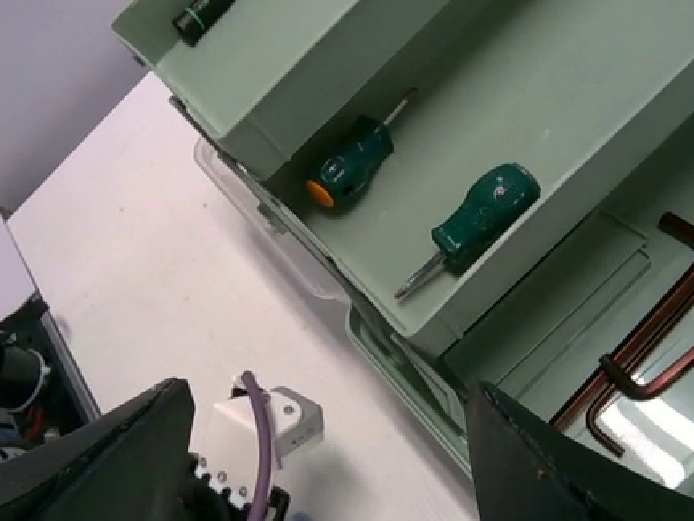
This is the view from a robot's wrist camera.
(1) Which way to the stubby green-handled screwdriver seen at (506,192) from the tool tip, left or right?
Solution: right
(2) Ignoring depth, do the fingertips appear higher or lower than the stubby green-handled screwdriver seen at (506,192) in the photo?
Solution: lower
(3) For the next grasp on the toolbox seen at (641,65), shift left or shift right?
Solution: right
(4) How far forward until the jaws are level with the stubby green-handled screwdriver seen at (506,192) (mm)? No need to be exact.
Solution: 180
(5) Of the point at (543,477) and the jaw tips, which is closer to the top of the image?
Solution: the jaw tips
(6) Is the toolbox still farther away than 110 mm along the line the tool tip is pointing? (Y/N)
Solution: Y
